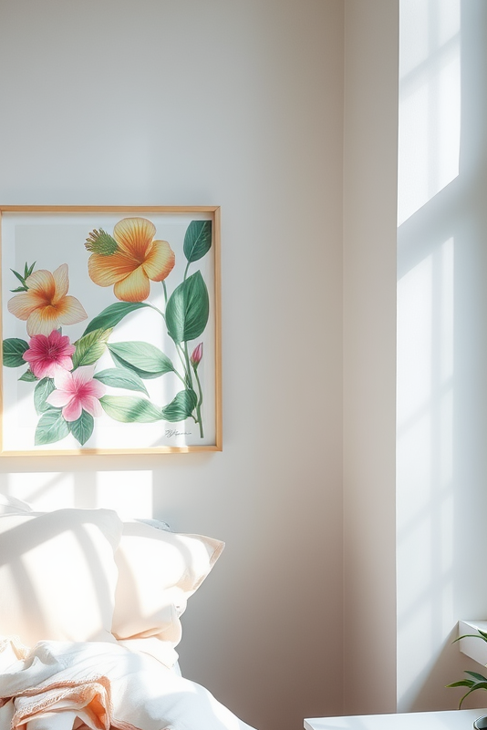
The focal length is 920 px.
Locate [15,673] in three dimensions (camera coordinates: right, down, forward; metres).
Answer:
(-0.46, 0.62, 1.77)

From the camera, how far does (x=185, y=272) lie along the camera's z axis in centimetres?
269

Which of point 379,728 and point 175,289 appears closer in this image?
point 379,728

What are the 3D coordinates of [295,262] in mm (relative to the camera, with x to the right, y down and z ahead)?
(148, -300, 2772)

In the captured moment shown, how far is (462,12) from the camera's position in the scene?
2.38 meters

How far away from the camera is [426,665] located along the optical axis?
232cm

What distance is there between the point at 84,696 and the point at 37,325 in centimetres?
122

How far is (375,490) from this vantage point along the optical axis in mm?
2499

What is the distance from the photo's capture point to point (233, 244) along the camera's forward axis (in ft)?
8.98

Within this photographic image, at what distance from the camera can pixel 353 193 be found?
8.89 feet

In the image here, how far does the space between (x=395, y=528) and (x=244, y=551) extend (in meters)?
0.55

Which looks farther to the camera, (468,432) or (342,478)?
(342,478)

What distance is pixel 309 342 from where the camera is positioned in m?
2.77

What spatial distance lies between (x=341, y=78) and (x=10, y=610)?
70.5 inches

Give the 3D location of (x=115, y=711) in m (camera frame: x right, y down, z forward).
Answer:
(-0.23, 0.64, 1.64)

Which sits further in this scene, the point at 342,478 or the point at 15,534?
the point at 342,478

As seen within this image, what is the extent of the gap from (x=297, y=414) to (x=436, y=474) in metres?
0.55

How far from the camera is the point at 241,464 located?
8.92 ft

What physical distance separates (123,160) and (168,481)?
0.93m

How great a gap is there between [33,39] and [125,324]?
84cm

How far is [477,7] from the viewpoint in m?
2.38
